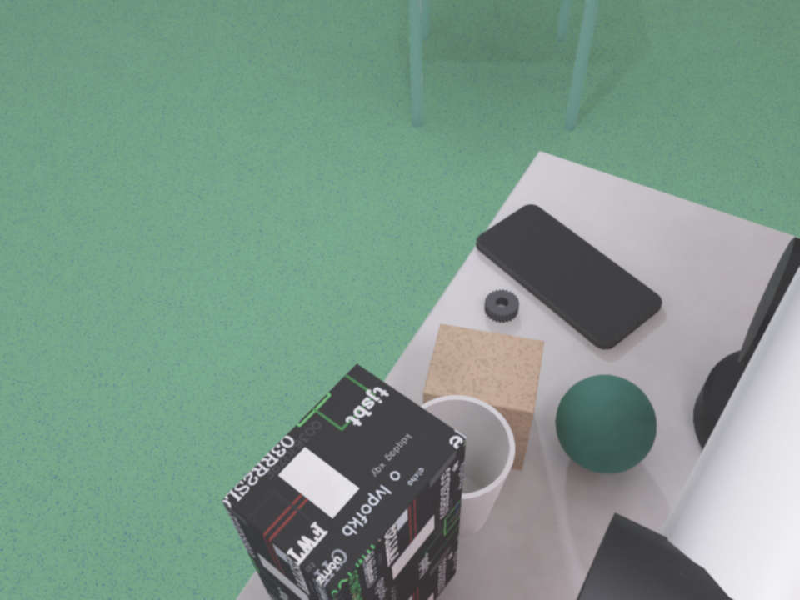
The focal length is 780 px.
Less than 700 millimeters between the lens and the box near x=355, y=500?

yes

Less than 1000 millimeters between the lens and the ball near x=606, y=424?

yes

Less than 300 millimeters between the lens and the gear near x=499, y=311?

no

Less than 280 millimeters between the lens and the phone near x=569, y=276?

no

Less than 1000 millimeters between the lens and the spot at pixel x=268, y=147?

no

